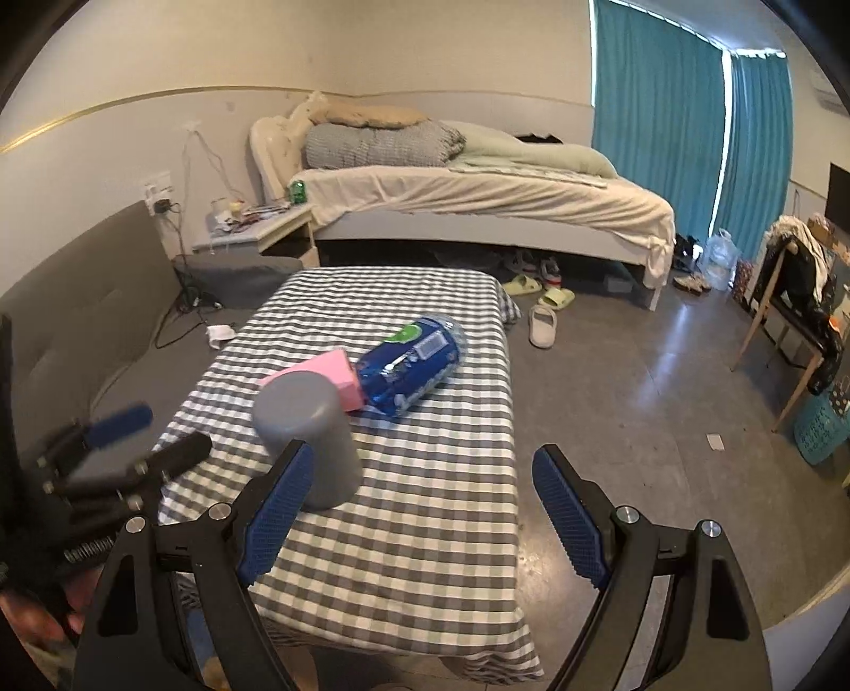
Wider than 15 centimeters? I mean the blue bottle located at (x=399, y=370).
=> No
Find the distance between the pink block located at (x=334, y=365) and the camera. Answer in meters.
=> Roughly 0.302 meters
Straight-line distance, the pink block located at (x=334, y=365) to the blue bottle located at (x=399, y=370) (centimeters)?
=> Roughly 6.2 centimeters
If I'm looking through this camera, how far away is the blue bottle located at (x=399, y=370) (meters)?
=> Roughly 0.300 meters
